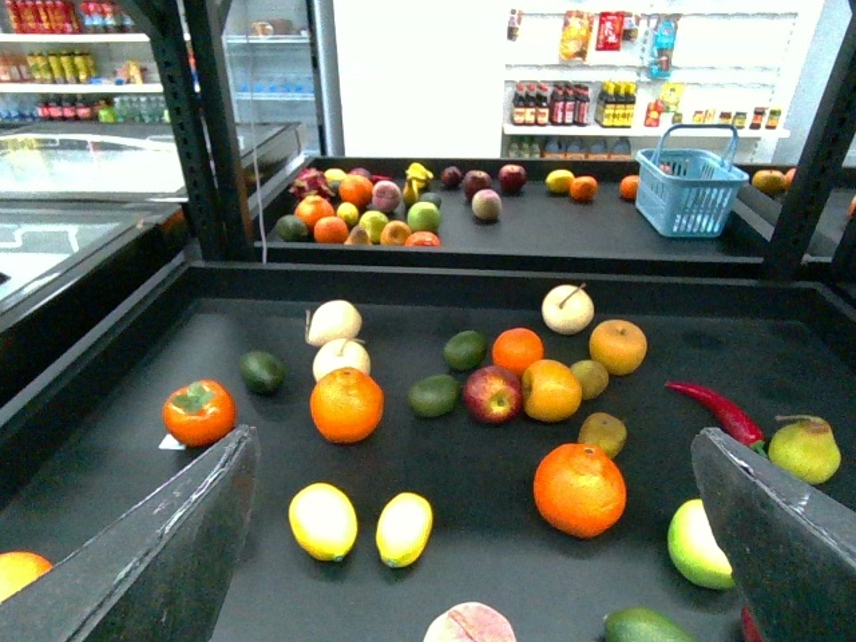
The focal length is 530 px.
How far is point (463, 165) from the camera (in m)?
1.845
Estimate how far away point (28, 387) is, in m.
0.691
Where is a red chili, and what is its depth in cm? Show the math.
Position in the image: (722, 408)
Edge pixels: (682, 381), (760, 441)
Size in the image = √((760 - 682)² + (441 - 381)²) = 98 px
True size ≈ 14.2 cm
Depth = focal length × true size / size in the image = 530 × 14.2 / 98 = 76.8 cm
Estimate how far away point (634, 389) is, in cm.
81.4
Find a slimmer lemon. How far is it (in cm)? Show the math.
Position in the image: (404, 528)
Edge pixels: (395, 567), (412, 493)
Size in the image = √((412 - 395)² + (567 - 493)²) = 76 px
True size ≈ 7.7 cm
Depth = focal length × true size / size in the image = 530 × 7.7 / 76 = 53.7 cm
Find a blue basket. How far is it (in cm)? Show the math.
Position in the image: (689, 187)
Edge pixels: (639, 181), (748, 181)
Size in the image = 748 - 639 = 109 px
True size ≈ 27.4 cm
Depth = focal length × true size / size in the image = 530 × 27.4 / 109 = 133.2 cm
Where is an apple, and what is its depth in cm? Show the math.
Position in the image: (494, 393)
Edge pixels: (492, 365), (492, 423)
Size in the image = 423 - 365 = 58 px
True size ≈ 7.9 cm
Depth = focal length × true size / size in the image = 530 × 7.9 / 58 = 72.2 cm
